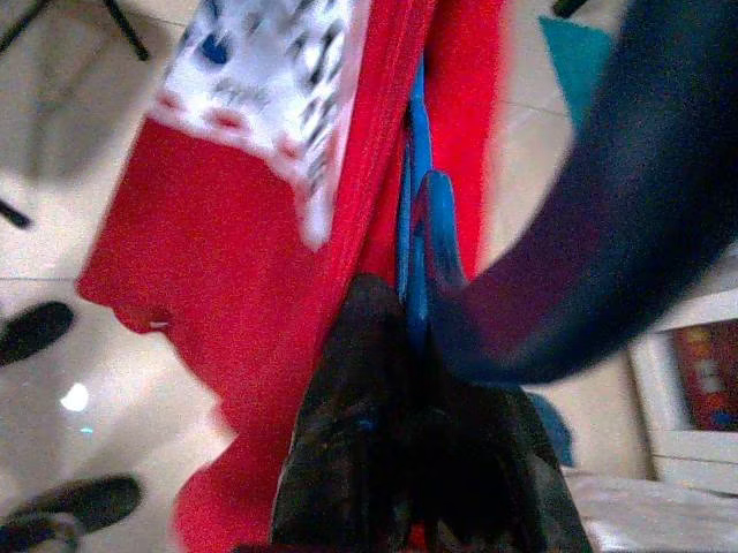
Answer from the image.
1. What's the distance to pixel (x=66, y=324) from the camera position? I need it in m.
0.678 m
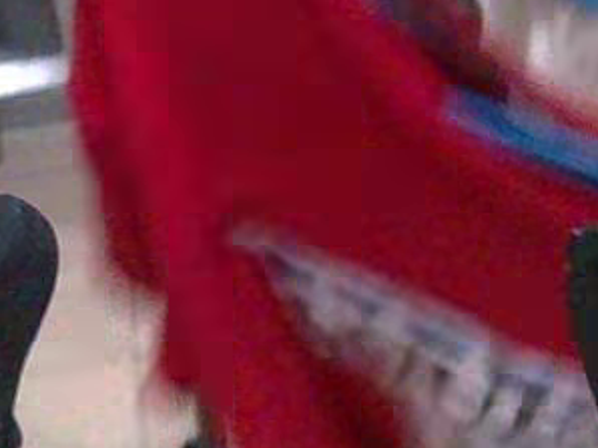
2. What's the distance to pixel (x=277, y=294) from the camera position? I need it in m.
0.373 m
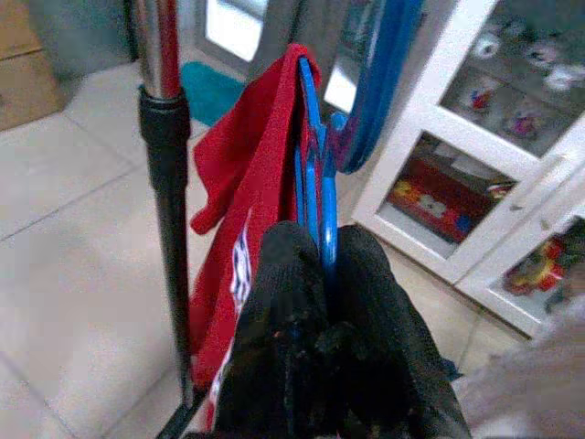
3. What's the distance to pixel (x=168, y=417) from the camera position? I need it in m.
0.720 m
